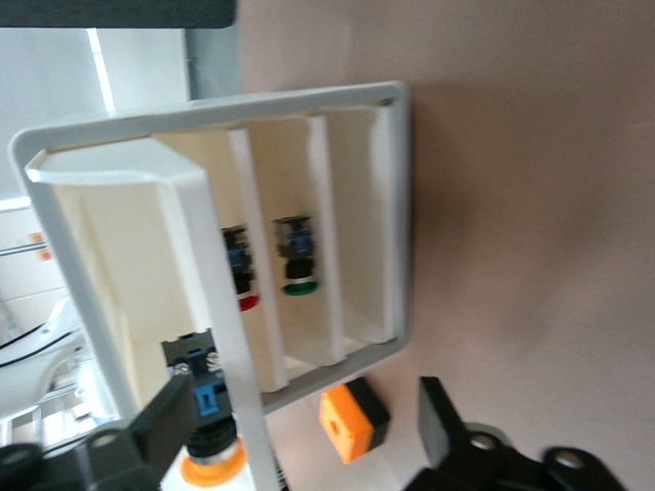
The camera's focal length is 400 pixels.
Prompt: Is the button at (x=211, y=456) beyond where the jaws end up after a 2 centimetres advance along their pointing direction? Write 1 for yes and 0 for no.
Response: 1

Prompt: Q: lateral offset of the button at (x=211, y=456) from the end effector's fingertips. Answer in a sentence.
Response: To line the gripper up with the button at (x=211, y=456), it needs to move 5.4 centimetres left.

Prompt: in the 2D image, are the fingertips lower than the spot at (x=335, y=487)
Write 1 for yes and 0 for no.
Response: 0.

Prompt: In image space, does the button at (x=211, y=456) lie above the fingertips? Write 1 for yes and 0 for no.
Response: 0.

